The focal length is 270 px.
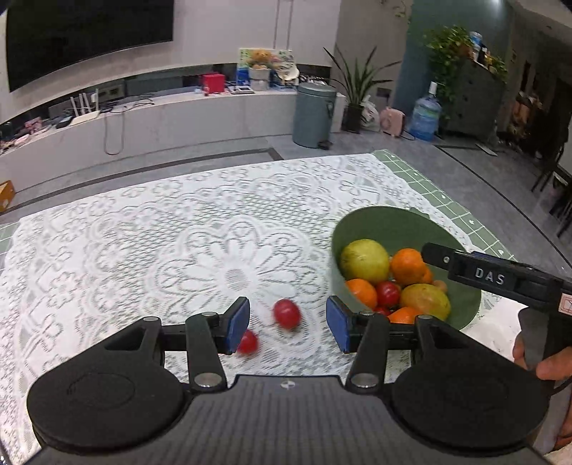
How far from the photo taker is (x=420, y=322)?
0.291 feet

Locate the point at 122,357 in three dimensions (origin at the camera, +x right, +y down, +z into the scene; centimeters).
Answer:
(-4.8, 3.4, 6.1)

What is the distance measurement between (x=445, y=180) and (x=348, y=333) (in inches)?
75.78

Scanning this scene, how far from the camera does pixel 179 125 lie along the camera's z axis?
57.11 inches

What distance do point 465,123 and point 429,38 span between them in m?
1.086

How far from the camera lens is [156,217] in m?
0.419

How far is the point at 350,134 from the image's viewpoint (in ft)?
6.517

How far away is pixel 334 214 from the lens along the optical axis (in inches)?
18.36

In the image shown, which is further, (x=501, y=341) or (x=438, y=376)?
(x=501, y=341)

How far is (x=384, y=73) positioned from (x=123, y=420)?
2626mm

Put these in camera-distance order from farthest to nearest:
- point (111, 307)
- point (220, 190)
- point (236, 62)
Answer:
point (236, 62), point (220, 190), point (111, 307)

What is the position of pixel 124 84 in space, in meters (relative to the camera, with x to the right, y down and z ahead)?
(-1.083, -1.032, 1.317)

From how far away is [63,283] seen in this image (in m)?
0.292

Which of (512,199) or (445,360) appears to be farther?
(512,199)

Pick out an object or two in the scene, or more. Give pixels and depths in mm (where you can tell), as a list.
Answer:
- blurred red tomato (286, 314): 285 mm
- mango (425, 300): 272 mm
- grey bin (315, 114): 1534 mm
- white lace cloth (142, 250)
- green bowl (393, 229): 364 mm
- yellow-green fruit (364, 260): 307 mm

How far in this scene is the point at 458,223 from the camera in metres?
0.495

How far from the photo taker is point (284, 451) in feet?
0.127

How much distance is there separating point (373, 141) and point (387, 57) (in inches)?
34.28
